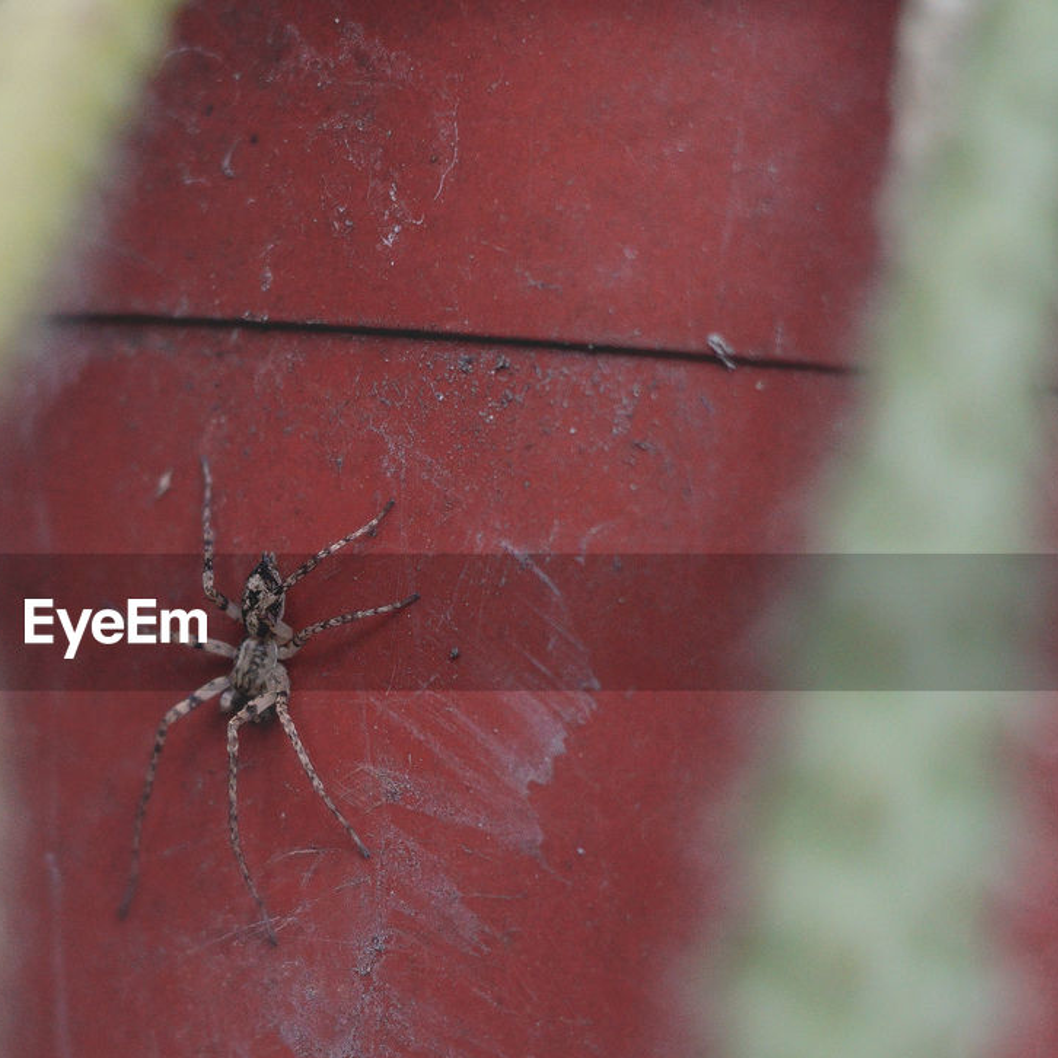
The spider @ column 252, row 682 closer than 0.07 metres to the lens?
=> No.
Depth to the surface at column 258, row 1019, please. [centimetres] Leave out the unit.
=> 13.7
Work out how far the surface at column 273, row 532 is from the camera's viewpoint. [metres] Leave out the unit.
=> 0.140
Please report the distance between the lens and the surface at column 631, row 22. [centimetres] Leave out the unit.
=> 13.4
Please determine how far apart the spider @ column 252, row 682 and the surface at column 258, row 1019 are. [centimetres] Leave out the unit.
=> 2.2
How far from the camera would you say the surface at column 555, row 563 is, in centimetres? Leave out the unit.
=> 13.3
